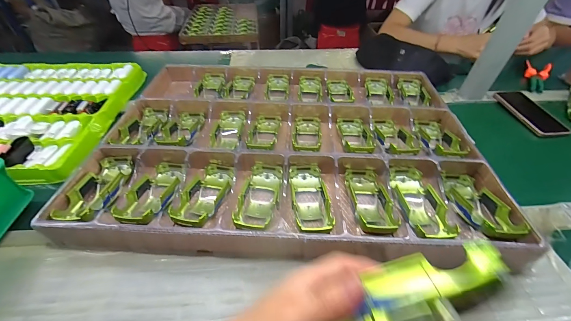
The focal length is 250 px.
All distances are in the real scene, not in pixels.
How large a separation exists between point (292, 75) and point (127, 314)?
0.534 meters

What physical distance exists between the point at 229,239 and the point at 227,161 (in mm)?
155

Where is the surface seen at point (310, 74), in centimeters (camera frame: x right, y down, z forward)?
(6.3, -21.4, 62.7)

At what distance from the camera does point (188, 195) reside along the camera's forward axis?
37.4cm

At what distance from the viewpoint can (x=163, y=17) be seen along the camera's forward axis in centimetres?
162.6

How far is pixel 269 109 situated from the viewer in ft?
1.749

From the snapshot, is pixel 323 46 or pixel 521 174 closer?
pixel 521 174

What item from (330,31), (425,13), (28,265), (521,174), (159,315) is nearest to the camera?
(159,315)

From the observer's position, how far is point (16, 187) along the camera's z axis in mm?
377

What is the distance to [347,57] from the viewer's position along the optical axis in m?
0.793

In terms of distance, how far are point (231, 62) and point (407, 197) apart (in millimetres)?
627

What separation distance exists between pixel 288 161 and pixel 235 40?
1.388 meters

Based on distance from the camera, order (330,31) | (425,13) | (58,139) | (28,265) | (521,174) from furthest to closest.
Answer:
(330,31) → (425,13) → (521,174) → (58,139) → (28,265)

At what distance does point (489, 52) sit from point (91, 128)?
2.821ft

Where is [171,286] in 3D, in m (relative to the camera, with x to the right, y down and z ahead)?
(-0.147, 0.162, 0.322)

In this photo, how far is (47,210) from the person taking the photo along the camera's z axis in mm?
341

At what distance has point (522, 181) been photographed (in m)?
0.566

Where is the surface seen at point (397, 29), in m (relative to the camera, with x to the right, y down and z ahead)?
(0.377, -0.440, 0.845)

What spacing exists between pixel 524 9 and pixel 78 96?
0.961 m

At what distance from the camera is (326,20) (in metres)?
1.953

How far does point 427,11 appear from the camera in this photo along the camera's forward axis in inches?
35.08

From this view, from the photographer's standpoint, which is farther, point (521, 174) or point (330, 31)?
point (330, 31)

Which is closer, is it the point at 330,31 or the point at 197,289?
the point at 197,289
